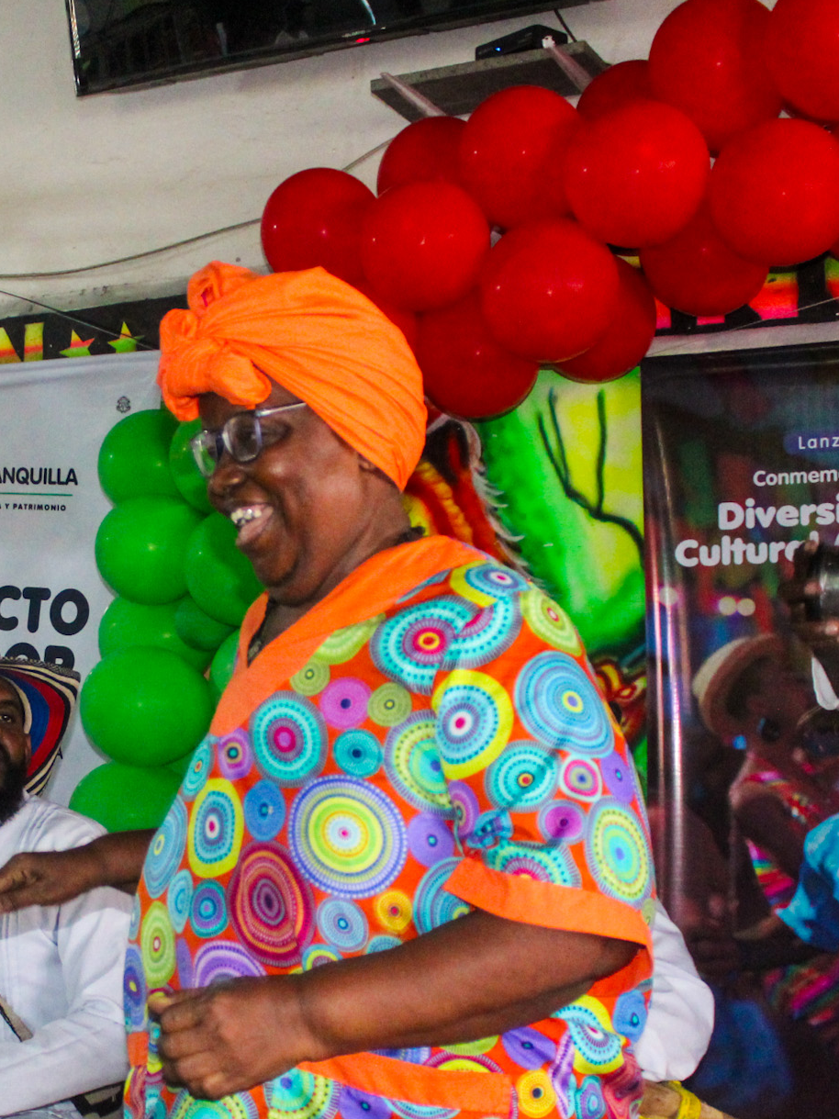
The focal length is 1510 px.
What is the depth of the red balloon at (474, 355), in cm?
336.5
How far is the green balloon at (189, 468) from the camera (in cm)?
370.5
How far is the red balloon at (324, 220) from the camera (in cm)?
349.0
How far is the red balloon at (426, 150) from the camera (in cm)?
347.7
